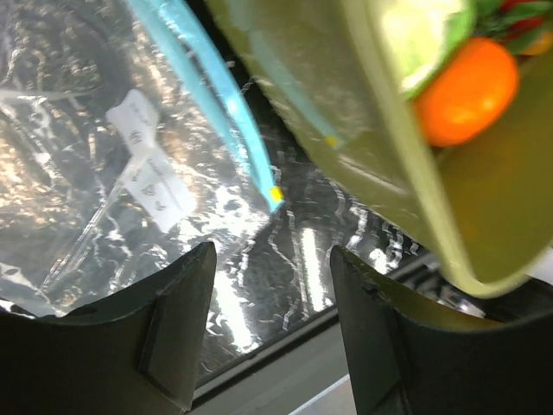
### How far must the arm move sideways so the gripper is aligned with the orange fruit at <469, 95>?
Maybe 13.7 centimeters to the right.

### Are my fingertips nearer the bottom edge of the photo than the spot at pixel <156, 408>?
No.

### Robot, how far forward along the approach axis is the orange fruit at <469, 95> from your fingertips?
About 13.4 centimeters along the axis.

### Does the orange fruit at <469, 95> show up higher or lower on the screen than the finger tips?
In the picture, the orange fruit at <469, 95> appears higher than the finger tips.

